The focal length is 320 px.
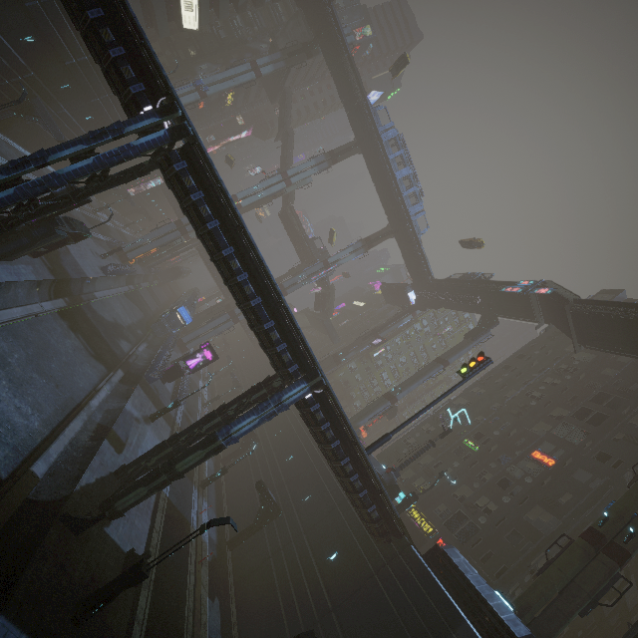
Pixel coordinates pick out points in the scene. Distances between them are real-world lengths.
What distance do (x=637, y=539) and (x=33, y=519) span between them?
31.0 meters

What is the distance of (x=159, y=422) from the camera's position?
88.4 ft

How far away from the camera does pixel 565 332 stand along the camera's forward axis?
3512 centimetres

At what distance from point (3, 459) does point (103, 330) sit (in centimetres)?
1848

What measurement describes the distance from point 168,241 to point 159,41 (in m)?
35.6

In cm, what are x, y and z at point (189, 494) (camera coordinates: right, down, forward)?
(-995, 1356, 2458)

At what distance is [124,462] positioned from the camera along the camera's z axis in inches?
738

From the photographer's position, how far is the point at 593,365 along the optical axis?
3947 cm

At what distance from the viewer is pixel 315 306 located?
71188mm

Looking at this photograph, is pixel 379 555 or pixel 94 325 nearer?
pixel 379 555

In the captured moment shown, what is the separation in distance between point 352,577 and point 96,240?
43937mm

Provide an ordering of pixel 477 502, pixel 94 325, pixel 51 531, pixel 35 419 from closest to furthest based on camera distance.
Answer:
pixel 51 531 < pixel 35 419 < pixel 94 325 < pixel 477 502

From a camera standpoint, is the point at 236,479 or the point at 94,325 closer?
the point at 94,325

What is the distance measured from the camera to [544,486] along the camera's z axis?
30141 mm

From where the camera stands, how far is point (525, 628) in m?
15.4

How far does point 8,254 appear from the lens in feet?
60.0

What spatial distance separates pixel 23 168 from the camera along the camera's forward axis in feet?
39.6

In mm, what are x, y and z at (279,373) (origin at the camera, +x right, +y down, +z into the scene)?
(-2102, 2901, 17031)

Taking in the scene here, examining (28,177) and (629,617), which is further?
(629,617)

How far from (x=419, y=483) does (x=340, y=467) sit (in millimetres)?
20925

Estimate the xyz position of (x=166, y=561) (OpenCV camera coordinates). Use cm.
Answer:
(-826, 1319, 1733)

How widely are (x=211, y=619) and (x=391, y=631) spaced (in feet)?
33.0

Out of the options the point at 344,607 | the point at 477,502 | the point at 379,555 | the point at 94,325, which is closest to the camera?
the point at 344,607
